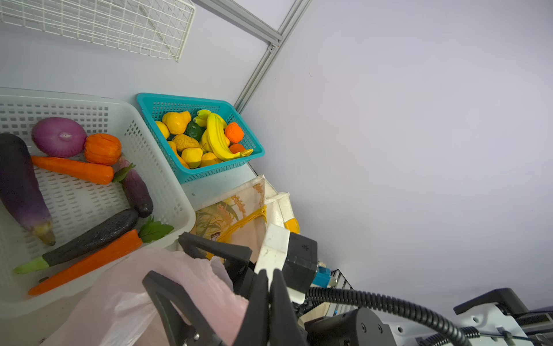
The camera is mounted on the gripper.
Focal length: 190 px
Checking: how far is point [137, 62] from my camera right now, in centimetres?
~45.5 centimetres.
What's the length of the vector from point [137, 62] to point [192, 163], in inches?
~10.2 inches.
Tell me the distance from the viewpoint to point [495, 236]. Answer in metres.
~0.493 metres.
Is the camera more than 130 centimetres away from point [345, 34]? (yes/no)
No.
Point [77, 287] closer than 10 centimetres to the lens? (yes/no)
No.
